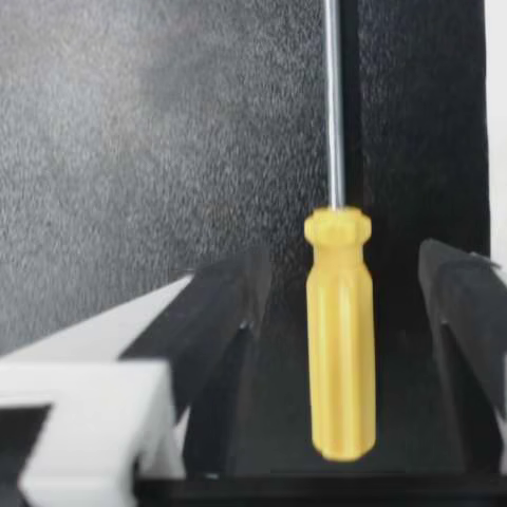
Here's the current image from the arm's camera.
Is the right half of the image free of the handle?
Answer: No.
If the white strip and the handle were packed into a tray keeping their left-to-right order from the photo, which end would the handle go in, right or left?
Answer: Left.
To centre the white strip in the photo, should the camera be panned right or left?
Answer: Right.
